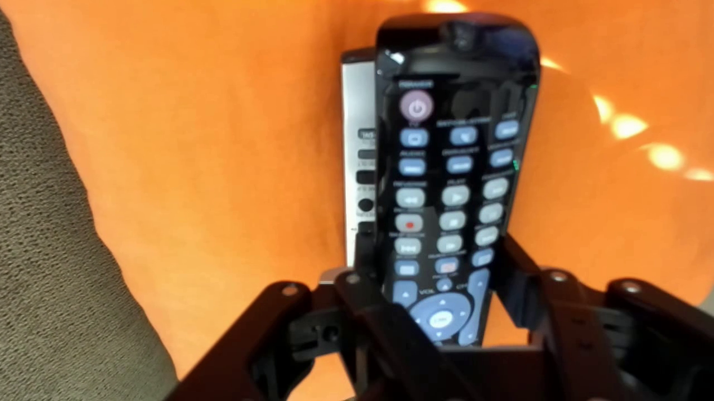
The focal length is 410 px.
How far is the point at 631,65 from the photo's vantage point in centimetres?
17.2

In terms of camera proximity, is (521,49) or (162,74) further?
(162,74)

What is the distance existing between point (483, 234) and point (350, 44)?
0.280 feet

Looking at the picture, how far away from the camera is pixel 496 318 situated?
9.33 inches

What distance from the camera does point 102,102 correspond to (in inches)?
6.34

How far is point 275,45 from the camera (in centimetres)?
15.1

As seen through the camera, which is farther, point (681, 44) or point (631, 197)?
point (631, 197)

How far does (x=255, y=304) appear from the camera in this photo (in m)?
0.11

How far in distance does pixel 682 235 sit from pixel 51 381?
1.304 feet

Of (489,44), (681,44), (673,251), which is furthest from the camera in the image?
(673,251)

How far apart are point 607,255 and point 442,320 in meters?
0.12

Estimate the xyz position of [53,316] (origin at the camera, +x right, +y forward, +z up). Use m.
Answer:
(-0.201, 0.269, -0.074)

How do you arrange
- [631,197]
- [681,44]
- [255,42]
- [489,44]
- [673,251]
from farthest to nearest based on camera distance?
[673,251] → [631,197] → [681,44] → [255,42] → [489,44]

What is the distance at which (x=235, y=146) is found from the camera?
16.9 cm

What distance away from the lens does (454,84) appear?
0.11m

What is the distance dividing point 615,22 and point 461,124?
3.86 inches

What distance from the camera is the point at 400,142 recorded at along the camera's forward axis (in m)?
0.12

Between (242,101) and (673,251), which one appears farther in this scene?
(673,251)

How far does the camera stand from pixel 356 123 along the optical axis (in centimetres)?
14.8

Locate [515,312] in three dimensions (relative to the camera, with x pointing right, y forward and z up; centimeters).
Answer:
(5.3, 14.1, -3.8)

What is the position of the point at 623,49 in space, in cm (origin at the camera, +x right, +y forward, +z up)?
(10.8, 16.8, 6.4)

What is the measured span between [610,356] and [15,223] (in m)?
0.30

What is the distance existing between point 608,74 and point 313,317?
0.16 m
